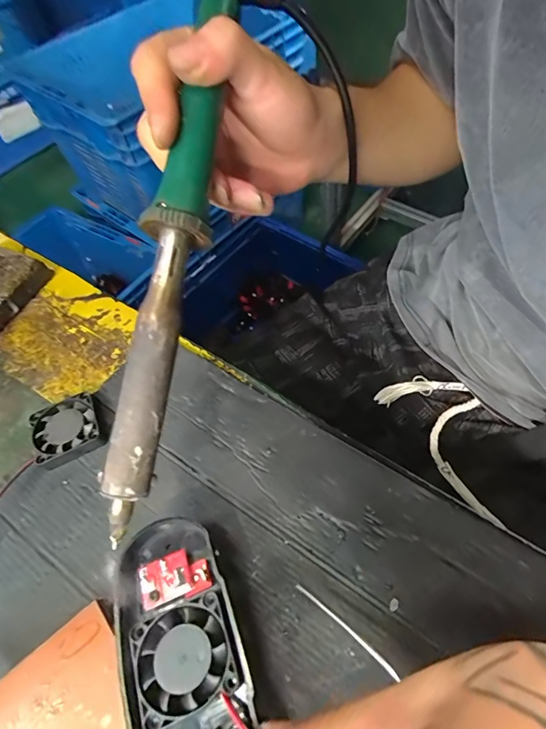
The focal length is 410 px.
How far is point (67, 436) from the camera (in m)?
0.258
